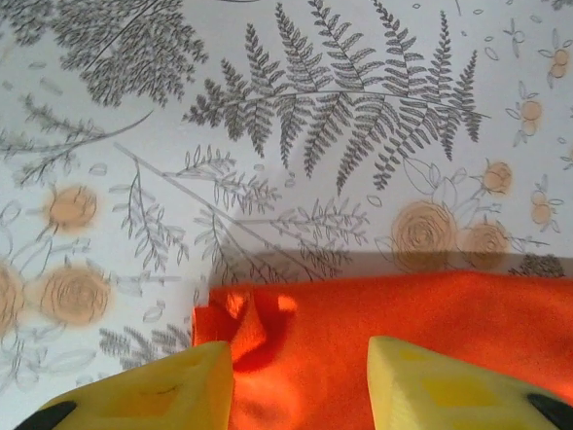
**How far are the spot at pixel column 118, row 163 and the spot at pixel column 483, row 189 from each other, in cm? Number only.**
19.2

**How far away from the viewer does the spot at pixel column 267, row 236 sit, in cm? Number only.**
18.7

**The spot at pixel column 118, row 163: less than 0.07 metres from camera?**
nope

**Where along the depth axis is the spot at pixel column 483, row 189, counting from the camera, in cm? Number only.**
21.2

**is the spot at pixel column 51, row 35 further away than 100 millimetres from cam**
yep

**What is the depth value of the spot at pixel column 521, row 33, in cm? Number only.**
21.1

